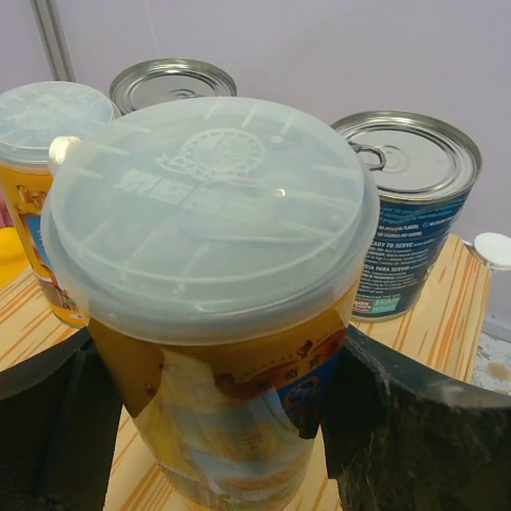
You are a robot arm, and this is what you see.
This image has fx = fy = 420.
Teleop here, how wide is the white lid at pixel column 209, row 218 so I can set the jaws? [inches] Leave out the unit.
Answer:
2.4
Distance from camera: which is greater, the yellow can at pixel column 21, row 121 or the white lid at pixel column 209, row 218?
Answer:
yellow can
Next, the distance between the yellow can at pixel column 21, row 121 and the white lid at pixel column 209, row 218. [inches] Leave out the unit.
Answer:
6.3
